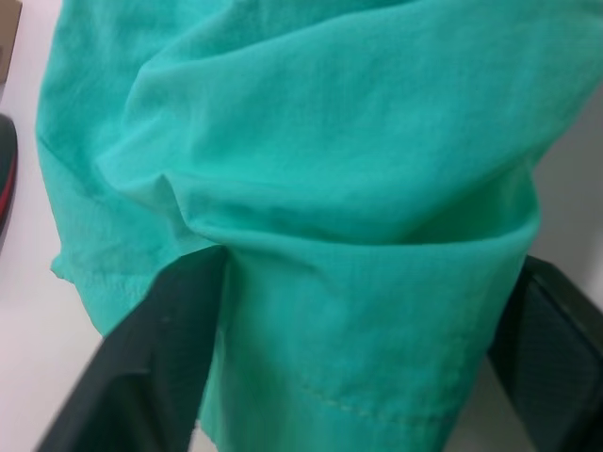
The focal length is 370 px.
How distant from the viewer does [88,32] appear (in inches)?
5.77

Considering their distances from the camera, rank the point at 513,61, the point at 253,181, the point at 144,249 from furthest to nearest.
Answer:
1. the point at 144,249
2. the point at 253,181
3. the point at 513,61

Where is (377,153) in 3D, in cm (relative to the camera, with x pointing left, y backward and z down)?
(-1.4, -7.0, -1.4)

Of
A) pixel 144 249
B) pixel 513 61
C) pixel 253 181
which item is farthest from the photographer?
pixel 144 249

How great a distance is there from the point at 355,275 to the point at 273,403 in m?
0.038

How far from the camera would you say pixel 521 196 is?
0.217ft

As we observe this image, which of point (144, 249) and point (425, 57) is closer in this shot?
point (425, 57)

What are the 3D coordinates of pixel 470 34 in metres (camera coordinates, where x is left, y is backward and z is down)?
(-0.028, -0.062, -0.032)

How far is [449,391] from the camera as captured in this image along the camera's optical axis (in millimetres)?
67

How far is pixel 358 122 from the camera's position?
73 millimetres

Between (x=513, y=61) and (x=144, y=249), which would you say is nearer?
(x=513, y=61)

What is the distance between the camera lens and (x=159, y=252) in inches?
4.66

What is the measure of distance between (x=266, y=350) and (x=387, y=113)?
57 millimetres

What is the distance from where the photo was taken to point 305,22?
3.30 inches

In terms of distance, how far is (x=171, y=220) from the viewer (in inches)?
4.43

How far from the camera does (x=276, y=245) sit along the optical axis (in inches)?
3.07

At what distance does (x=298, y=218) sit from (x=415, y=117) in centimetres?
3.1

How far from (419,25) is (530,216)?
4.0cm

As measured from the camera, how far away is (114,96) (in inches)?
5.72

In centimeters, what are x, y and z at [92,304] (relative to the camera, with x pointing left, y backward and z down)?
(7.0, -12.4, 2.6)

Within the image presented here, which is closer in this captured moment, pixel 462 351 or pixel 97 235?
pixel 462 351

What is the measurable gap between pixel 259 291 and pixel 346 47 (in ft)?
0.179
